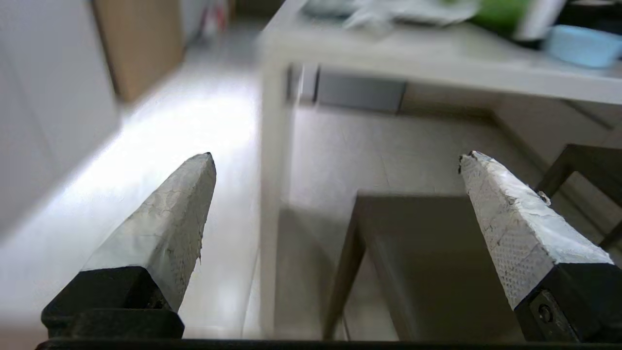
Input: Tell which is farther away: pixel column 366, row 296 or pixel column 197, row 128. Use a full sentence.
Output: Of pixel column 366, row 296 and pixel column 197, row 128, the camera is farther from pixel column 197, row 128.
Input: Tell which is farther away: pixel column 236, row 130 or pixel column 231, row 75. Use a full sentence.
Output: Of pixel column 236, row 130 and pixel column 231, row 75, the camera is farther from pixel column 231, row 75.
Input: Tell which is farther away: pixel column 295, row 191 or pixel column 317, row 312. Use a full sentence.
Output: Of pixel column 295, row 191 and pixel column 317, row 312, the camera is farther from pixel column 295, row 191.
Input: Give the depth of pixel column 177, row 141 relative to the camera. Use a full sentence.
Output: The z-distance from the camera to pixel column 177, row 141 is 5.6 feet.
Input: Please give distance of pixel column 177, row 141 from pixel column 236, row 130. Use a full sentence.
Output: The actual distance between pixel column 177, row 141 and pixel column 236, row 130 is close to 1.1 feet.
